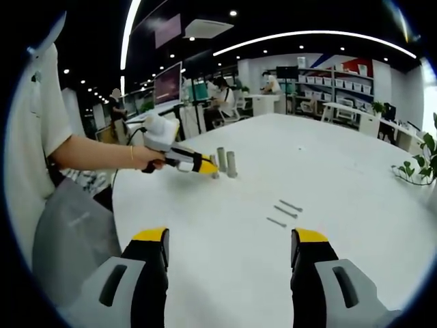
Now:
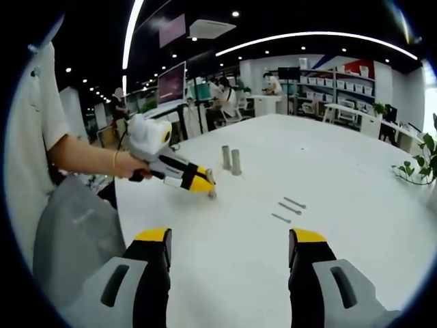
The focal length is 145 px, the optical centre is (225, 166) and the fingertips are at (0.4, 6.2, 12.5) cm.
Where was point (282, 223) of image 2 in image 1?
[277, 227]
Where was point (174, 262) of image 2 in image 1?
[172, 261]
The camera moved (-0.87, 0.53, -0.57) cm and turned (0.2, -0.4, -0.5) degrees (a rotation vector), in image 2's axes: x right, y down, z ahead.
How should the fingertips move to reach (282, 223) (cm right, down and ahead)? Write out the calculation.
Same point in image 1: (277, 227)
Lens distortion: too large to triangulate
Depth ≈ 22.7 cm
Right of the camera ≈ 9.9 cm
Down from the camera ≈ 9.8 cm
Offset = (right, down, depth) − fingertips = (9.9, 9.8, 22.7) − (0.4, 6.2, 12.5) = (9.5, 3.6, 10.2) cm
Is that point where the fingertips would close? no
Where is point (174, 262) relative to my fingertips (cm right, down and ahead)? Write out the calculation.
Same point in image 1: (172, 261)
Lens distortion: too large to triangulate
Depth ≈ 17.8 cm
Right of the camera ≈ -7.9 cm
Down from the camera ≈ 14.6 cm
Offset = (right, down, depth) − fingertips = (-7.9, 14.6, 17.8) − (0.4, 6.2, 12.5) = (-8.3, 8.4, 5.3) cm
Is that point where the fingertips would close? no
